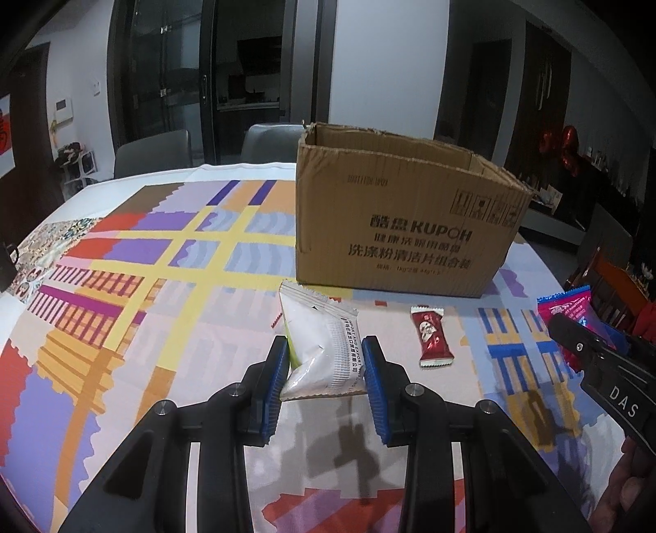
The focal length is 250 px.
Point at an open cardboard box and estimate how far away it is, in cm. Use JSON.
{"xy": [406, 221], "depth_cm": 21.0}
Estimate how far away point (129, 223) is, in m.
0.374
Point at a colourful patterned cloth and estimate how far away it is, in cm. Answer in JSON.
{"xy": [123, 295], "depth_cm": 24.2}
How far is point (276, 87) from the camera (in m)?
2.594
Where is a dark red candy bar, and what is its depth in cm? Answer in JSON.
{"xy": [430, 342], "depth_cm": 20.8}
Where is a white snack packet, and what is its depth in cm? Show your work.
Location: (322, 344)
Edge pixels: (288, 340), (359, 336)
Apparent size = √((359 - 288)² + (340 - 336)²) = 71 px
Actual size ≈ 3.2 cm
Distance = focal length × actual size / apparent size = 250 × 3.2 / 71 = 11.3 cm
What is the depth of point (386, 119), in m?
1.113
